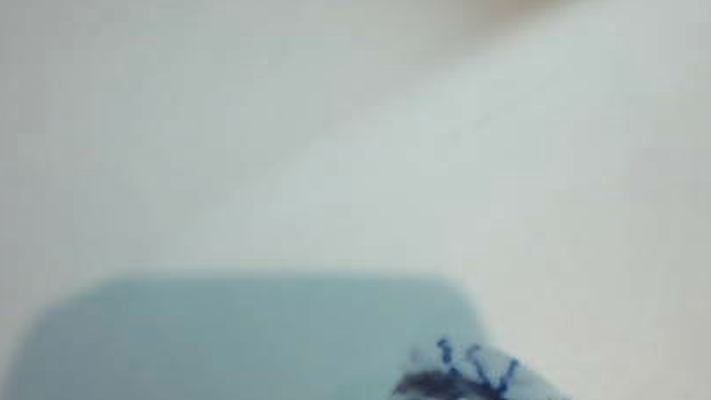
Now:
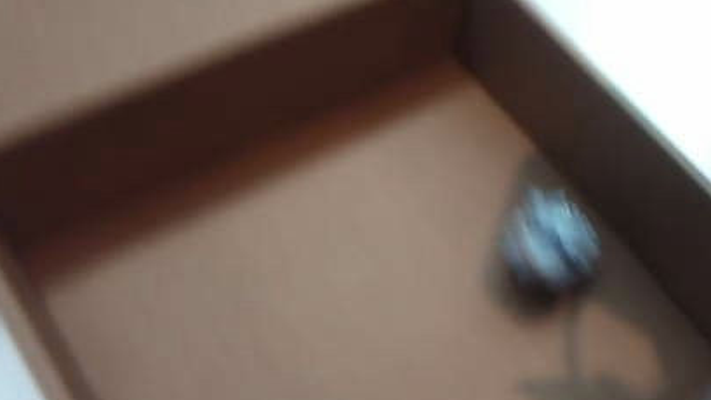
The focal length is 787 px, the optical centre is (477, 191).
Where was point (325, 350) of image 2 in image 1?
out of view
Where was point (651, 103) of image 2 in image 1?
out of view
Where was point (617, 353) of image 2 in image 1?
out of view
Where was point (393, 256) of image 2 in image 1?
out of view
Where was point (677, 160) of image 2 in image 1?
out of view
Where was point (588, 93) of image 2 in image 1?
out of view
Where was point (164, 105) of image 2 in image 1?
out of view
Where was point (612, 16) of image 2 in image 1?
out of view
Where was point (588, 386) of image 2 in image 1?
out of view
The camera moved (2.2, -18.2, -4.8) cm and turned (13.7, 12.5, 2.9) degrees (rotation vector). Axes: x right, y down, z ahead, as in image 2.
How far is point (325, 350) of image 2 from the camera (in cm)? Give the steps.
In image 1: out of view, so can't triangulate
Estimated depth ≈ 28.4 cm
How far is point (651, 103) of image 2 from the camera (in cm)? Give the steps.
In image 1: out of view, so can't triangulate
Estimated depth ≈ 36.9 cm
